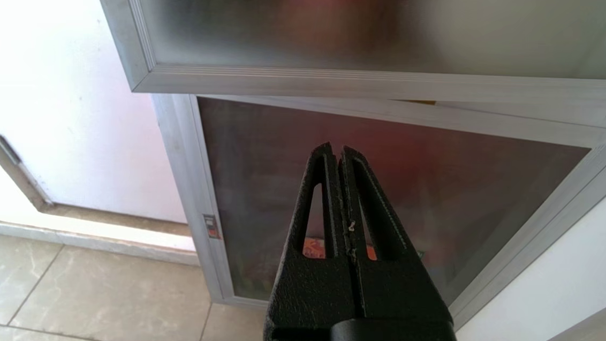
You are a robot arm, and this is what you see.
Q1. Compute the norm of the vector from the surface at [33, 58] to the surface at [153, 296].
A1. roughly 792 millimeters

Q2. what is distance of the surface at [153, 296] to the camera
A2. roughly 1170 millimeters

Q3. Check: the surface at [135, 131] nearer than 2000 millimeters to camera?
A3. yes

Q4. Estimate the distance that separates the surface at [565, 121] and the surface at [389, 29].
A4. roughly 278 millimeters

